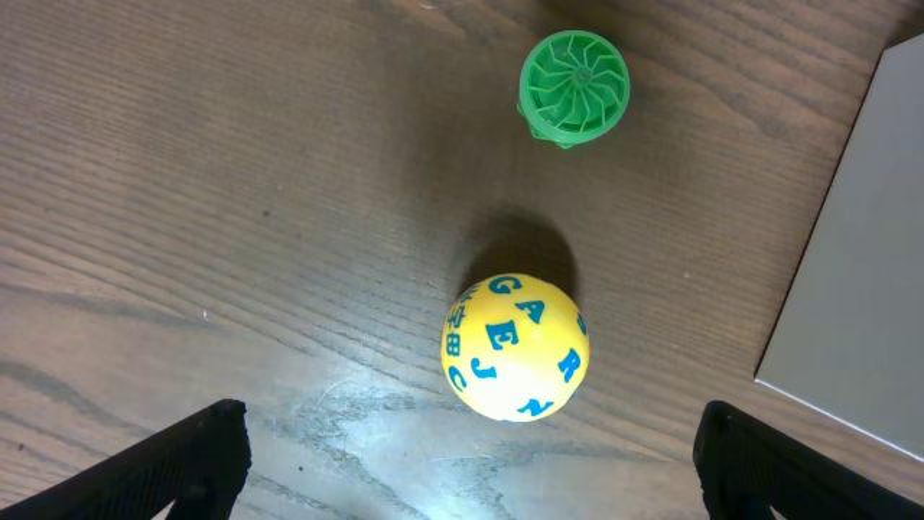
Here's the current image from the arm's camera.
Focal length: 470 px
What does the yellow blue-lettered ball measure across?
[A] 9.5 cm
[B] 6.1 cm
B
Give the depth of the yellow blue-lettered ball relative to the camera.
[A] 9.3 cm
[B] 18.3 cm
B
